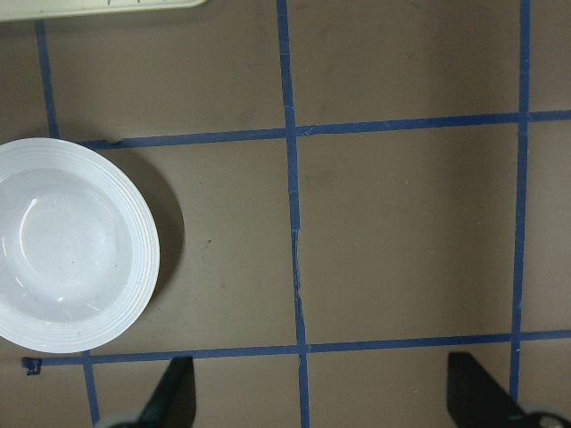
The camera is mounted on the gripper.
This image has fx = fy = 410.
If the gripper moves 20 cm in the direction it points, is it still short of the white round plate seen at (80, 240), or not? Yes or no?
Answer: yes
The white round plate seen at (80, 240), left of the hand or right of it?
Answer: left
